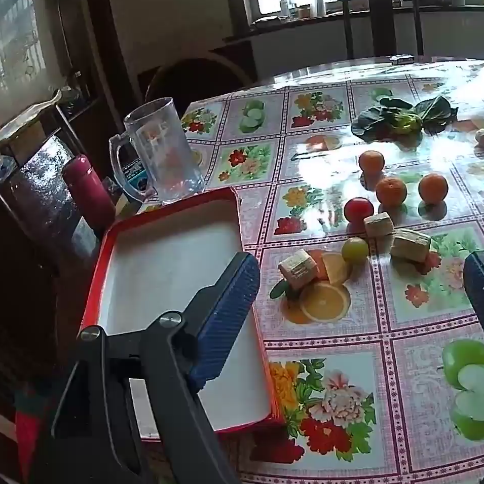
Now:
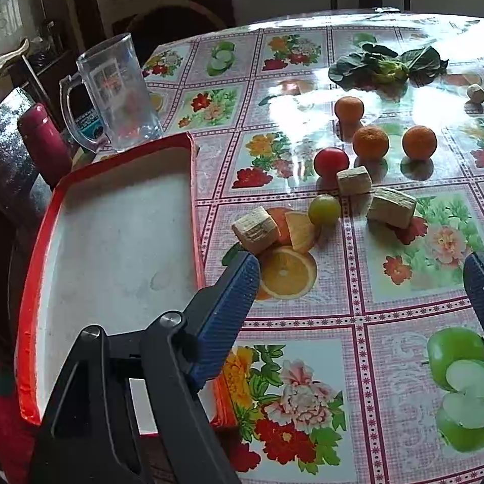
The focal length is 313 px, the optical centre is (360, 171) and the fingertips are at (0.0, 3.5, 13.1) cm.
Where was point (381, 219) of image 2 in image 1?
[402, 255]
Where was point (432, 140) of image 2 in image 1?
[443, 185]
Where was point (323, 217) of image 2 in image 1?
[354, 256]
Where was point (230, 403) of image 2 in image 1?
[280, 406]
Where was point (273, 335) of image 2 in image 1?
[316, 351]
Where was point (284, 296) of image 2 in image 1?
[323, 320]
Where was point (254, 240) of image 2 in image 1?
[297, 277]
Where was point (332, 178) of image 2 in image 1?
[360, 223]
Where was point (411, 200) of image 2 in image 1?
[426, 238]
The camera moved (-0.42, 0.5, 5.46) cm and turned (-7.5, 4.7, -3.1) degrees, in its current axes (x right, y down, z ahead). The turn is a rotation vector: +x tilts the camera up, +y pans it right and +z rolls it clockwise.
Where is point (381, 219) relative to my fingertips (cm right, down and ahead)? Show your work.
Match in image 1: (402, 255)
Lens distortion: small
Without the rotation = (402, 255) rotated by (7.5, -4.7, 3.1) degrees = (372, 213)
Disparity in x = 372 - 381 = -9 px, too small to triangulate
Depth by eye ≈ 24.9 cm
Right of the camera = (x - centre x) * depth / focal length = (381 - 360) * 24.9 / 313 = 1.7 cm
Down from the camera = (y - centre y) * depth / focal length = (219 - 171) * 24.9 / 313 = 3.8 cm
From the fingertips = (right, down, depth) - fingertips = (1.7, 3.8, 24.9) - (0.0, 3.5, 13.1) = (1.7, 0.3, 11.8) cm
If I closed now, would that point be between the fingertips? no
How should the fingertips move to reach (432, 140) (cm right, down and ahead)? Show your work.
Match in image 1: (443, 185)
Lens distortion: too large to triangulate
Depth by eye ≈ 30.4 cm
Right of the camera = (x - centre x) * depth / focal length = (432 - 360) * 30.4 / 313 = 7.0 cm
Down from the camera = (y - centre y) * depth / focal length = (140 - 171) * 30.4 / 313 = -3.0 cm
From the fingertips = (right, down, depth) - fingertips = (7.0, -3.0, 30.4) - (0.0, 3.5, 13.1) = (7.0, -6.5, 17.3) cm
If I closed now, would that point be between the fingertips? no
